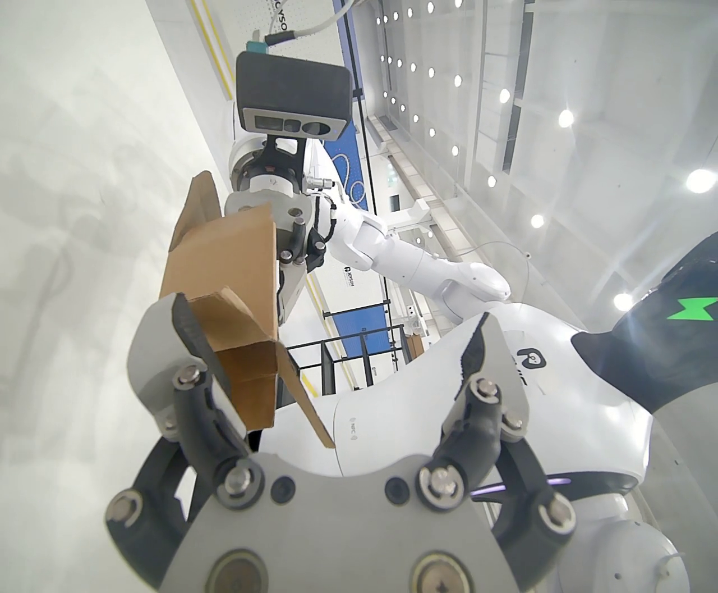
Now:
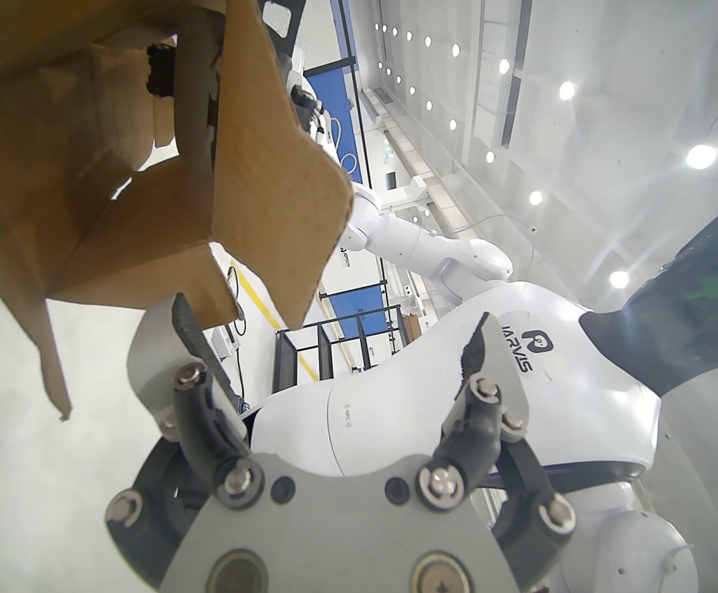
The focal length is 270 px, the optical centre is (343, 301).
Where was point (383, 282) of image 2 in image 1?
[387, 301]
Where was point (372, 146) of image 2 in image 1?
[377, 170]
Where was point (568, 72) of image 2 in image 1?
[567, 101]
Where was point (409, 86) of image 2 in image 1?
[412, 114]
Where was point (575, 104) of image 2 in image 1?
[574, 131]
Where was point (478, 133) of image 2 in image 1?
[479, 159]
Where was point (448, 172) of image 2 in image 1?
[450, 195]
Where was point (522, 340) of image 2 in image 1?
[517, 357]
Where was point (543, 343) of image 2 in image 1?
[536, 360]
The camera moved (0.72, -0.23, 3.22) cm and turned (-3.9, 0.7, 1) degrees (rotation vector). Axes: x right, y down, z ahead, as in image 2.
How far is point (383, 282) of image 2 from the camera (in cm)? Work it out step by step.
Same point in image 1: (387, 301)
Lens distortion: small
Without the rotation = (387, 301) rotated by (3.9, -0.7, -1) degrees = (384, 282)
Disparity in x = 384 - 383 = 1 px, too small to triangulate
Depth by eye: about 390.6 cm
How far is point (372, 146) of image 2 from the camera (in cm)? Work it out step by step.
Same point in image 1: (377, 170)
Lens distortion: small
Without the rotation = (377, 170) rotated by (3.9, -0.7, -1) degrees = (372, 146)
Disparity in x = 372 - 372 = 0 px, too small to triangulate
Depth by eye: about 592.4 cm
